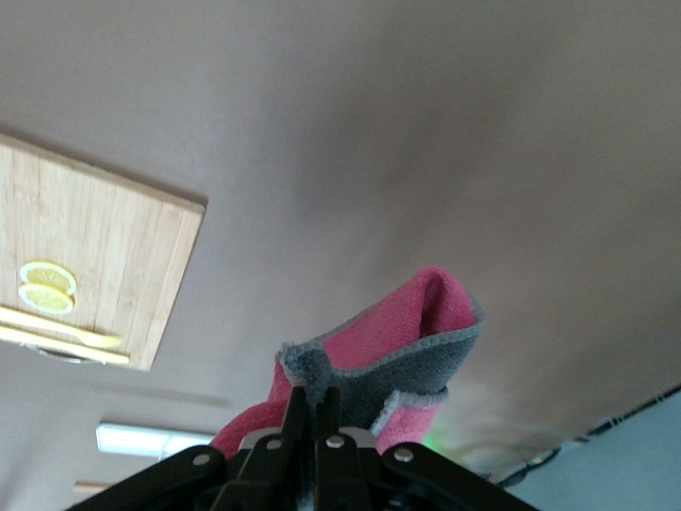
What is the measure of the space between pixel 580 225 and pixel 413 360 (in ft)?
1.33

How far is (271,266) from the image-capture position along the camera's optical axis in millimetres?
506

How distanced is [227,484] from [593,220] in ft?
1.65

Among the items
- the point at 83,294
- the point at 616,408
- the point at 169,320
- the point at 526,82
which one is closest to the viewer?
the point at 526,82

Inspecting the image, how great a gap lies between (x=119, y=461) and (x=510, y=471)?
90.8 centimetres

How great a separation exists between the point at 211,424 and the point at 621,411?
803mm

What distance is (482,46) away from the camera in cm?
34.2

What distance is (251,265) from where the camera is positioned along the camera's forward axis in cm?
50.4

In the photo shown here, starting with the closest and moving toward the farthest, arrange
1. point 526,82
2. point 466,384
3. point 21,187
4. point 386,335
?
point 386,335 < point 526,82 < point 21,187 < point 466,384

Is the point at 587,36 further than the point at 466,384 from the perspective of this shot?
No

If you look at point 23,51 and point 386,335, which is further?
point 23,51

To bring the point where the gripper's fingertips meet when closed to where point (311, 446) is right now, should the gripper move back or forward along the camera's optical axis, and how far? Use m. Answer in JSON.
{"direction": "back", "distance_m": 0.022}

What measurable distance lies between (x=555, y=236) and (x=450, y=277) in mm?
359

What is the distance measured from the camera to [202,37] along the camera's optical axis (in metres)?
0.33

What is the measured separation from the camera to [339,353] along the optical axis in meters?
0.19

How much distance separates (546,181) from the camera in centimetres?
43.4

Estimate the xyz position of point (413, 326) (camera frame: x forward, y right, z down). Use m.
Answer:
(0.180, 0.031, 0.030)

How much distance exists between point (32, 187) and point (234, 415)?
1.708ft

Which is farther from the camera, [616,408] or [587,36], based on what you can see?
[616,408]

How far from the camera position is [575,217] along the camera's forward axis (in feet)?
1.53

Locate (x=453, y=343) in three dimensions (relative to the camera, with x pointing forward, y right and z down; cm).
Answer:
(16.9, 4.6, 3.5)

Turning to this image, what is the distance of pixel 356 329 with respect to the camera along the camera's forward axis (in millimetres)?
195

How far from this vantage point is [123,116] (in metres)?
0.37

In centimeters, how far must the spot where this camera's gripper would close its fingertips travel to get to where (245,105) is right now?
29.6

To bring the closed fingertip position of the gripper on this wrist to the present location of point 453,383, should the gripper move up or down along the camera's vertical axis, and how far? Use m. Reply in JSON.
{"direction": "down", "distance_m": 0.158}

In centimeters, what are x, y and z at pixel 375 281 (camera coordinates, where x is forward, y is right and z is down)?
(53.0, 4.1, 3.1)

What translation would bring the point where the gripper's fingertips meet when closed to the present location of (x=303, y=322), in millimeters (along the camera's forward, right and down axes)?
(418, -44, 32)
